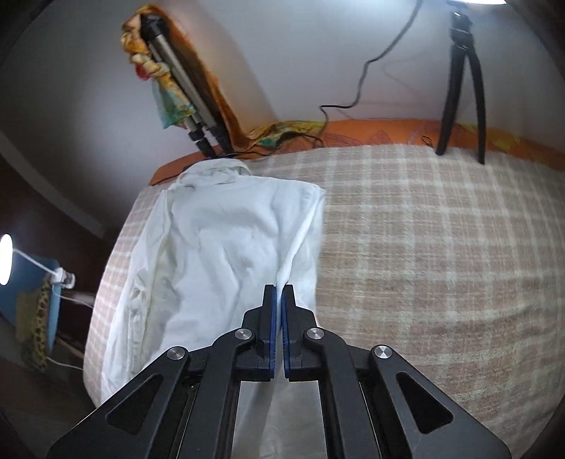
Operator: Is the spot at (x=111, y=244) farther from the camera than the spot at (x=300, y=146), or is it the other way around?
Robot: The spot at (x=111, y=244)
Operator: Quick one: how much further out is the spot at (x=149, y=324) than the spot at (x=212, y=369)? No need to be exact.
Robot: 0.18 m
Operator: Compute the depth of the spot at (x=431, y=391) in camera coordinates. No need to be exact.
Robot: 0.04 m
